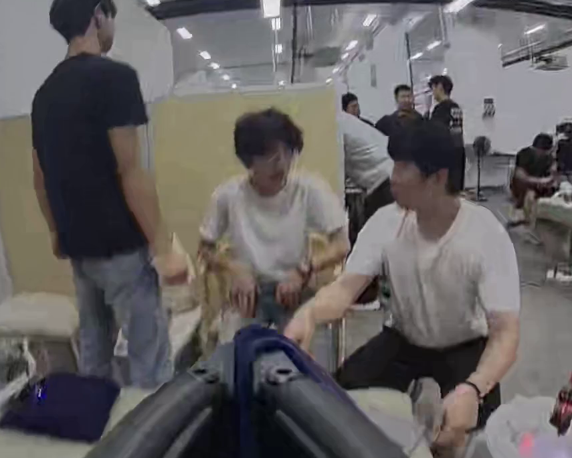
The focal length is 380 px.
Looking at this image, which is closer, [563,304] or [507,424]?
[507,424]

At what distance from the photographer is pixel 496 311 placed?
0.924 meters

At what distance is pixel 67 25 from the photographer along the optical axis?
935 millimetres

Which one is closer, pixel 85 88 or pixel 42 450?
pixel 42 450

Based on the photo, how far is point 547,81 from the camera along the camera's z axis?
6.579 metres

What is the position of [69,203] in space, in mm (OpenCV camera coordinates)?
(-620, -64, 972)

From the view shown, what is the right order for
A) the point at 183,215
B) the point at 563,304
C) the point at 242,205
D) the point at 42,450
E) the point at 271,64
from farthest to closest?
the point at 271,64 → the point at 563,304 → the point at 183,215 → the point at 242,205 → the point at 42,450

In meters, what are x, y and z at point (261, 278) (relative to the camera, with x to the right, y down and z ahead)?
(-0.088, 0.186, 1.427)

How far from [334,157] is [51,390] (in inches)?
60.55

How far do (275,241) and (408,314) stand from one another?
0.537 m

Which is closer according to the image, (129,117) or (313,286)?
(129,117)

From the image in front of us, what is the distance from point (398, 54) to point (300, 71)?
1984mm

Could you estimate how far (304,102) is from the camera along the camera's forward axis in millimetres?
1787

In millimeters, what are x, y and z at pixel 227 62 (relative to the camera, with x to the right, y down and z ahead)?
(-1043, -3087, 6561)

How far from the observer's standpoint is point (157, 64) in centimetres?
497.2

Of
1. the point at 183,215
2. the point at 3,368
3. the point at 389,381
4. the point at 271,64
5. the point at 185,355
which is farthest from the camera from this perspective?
the point at 271,64

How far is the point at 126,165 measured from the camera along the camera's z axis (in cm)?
96.6

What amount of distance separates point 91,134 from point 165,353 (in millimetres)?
712

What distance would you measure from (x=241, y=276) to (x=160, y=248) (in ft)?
1.422

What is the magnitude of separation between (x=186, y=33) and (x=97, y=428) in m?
7.073

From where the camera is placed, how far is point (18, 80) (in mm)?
2013

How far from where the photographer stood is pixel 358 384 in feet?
3.812

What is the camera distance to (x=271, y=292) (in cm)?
142.5
